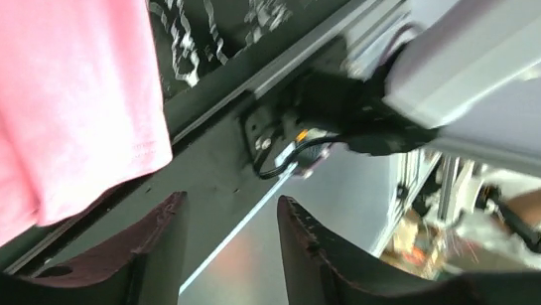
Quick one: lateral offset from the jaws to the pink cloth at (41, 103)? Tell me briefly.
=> Just about 10.9 cm to the left.
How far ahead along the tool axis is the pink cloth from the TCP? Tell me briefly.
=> 7.9 cm from the fingertips.
